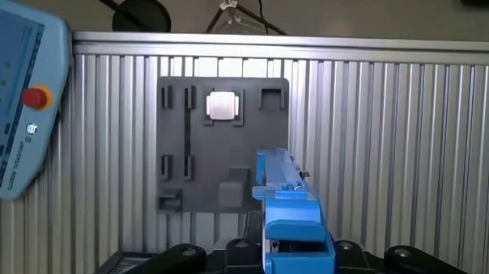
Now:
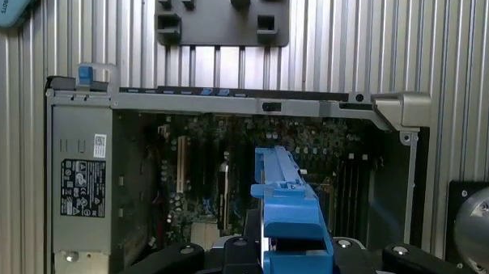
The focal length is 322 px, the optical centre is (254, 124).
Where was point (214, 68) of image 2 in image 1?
[214, 230]
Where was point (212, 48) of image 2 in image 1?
[212, 214]
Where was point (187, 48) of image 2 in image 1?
[187, 213]
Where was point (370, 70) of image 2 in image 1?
[365, 235]
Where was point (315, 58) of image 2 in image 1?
hidden
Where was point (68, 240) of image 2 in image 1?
out of view
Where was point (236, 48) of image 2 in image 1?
[235, 215]
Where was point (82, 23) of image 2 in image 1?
[85, 189]
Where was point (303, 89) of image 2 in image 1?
hidden
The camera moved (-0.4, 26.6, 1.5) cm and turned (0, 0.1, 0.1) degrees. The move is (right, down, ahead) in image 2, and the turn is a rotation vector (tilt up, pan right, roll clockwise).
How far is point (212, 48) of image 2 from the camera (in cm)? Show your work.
In image 1: (212, 214)
Lens distortion: small
Corrected for the turn = (212, 214) rotated by (0, -0.1, -0.1) degrees = (212, 214)
Shift in y = 214 − 48 = 166 px
Pixels from centre = 214 − 124 = 90 px
Depth = (focal length × move down − pixels from centre × move ahead) ÷ shift = (322 × 26.6 − 90 × 1.5) ÷ 166 = (8565.2 − 135) ÷ 166 = 8430.2 ÷ 166 = 50.8 cm
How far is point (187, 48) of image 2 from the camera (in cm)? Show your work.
In image 1: (187, 213)
Lens distortion: small
Corrected for the turn = (187, 213) rotated by (0, -0.1, -0.1) degrees = (187, 213)
Shift in y = 213 − 48 = 165 px
Pixels from centre = 213 − 124 = 89 px
Depth = (focal length × move down − pixels from centre × move ahead) ÷ shift = (322 × 26.6 − 89 × 1.5) ÷ 165 = (8565.2 − 133.5) ÷ 165 = 8431.7 ÷ 165 = 51.1 cm
